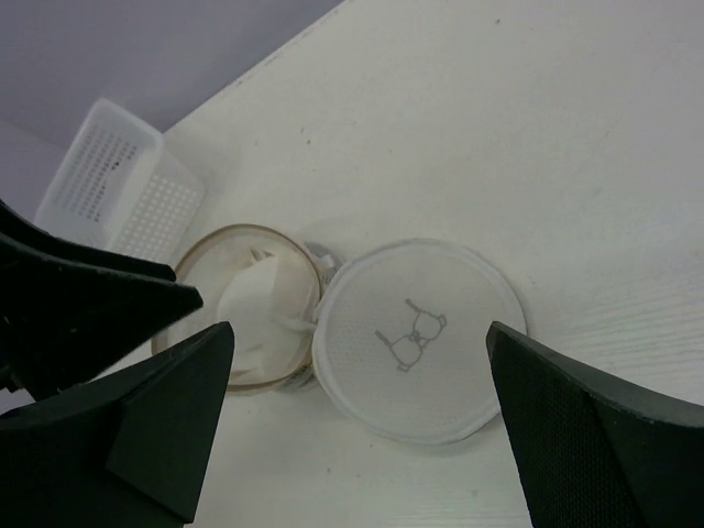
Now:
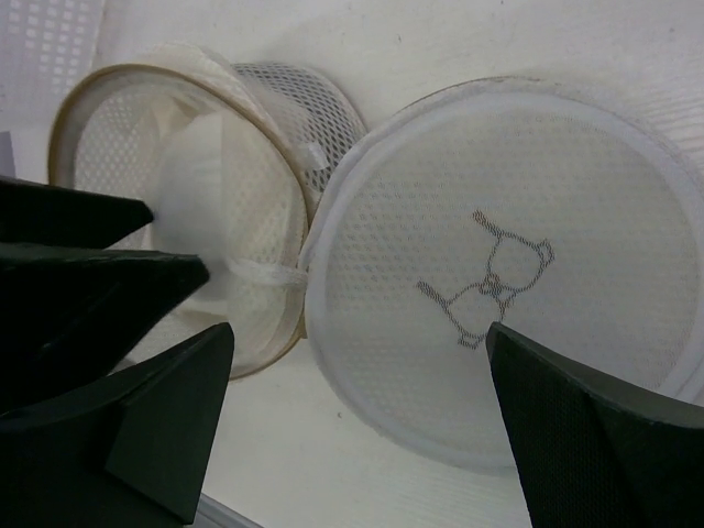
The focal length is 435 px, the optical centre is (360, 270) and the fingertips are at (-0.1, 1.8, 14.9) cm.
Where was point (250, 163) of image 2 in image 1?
[292, 271]
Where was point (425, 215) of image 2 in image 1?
[380, 298]
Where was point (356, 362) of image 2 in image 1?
[341, 374]
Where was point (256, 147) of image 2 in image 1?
[297, 263]
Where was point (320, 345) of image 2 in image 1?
[320, 364]
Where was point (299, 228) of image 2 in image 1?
[314, 302]
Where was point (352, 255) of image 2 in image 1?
[341, 315]
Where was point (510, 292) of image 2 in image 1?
[425, 340]
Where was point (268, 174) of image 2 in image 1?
[301, 275]
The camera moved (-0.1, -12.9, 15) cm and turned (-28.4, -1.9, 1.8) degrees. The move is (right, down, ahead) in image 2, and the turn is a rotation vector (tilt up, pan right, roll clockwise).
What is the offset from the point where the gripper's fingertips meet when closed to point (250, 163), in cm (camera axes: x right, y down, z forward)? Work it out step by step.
Same point in image 1: (292, 271)
Lens distortion: small
Corrected for the turn = (292, 271) rotated by (28.4, 1.9, -1.8) degrees = (295, 39)
Shift in y = 39 - 163 = -124 px
Pixels from centre = 39 - 270 = -231 px
Depth = (focal length * move down - pixels from centre * move ahead) / shift = (435 * (-12.9) - (-231) * 15) / (-124) = (-5611.5 - (-3465)) / (-124) = -2146.5 / (-124) = 17.3 cm
Right of the camera = (x - centre x) * depth / focal length = (250 - 360) * 17.3 / 435 = -4.4 cm
Down from the camera = (y - centre y) * depth / focal length = (163 - 270) * 17.3 / 435 = -4.3 cm
From the fingertips = (right, down, depth) - fingertips = (-4.4, -4.3, 17.3) - (-0.1, 1.8, 14.9) = (-4.3, -6.1, 2.4) cm
If I closed now, would that point be between the fingertips? no
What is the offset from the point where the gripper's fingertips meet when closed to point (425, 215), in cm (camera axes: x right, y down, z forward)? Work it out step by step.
Same point in image 1: (380, 298)
Lens distortion: small
Corrected for the turn = (380, 298) rotated by (28.4, 1.9, -1.8) degrees = (395, 69)
Shift in y = 69 - 215 = -146 px
Pixels from centre = 69 - 270 = -201 px
Depth = (focal length * move down - pixels from centre * move ahead) / shift = (435 * (-12.9) - (-201) * 15) / (-146) = (-5611.5 - (-3015)) / (-146) = -2596.5 / (-146) = 17.8 cm
Right of the camera = (x - centre x) * depth / focal length = (425 - 360) * 17.8 / 435 = 2.7 cm
Down from the camera = (y - centre y) * depth / focal length = (215 - 270) * 17.8 / 435 = -2.3 cm
From the fingertips = (right, down, depth) - fingertips = (2.7, -2.3, 17.8) - (-0.1, 1.8, 14.9) = (2.8, -4.1, 2.9) cm
If I closed now, would that point be between the fingertips? no
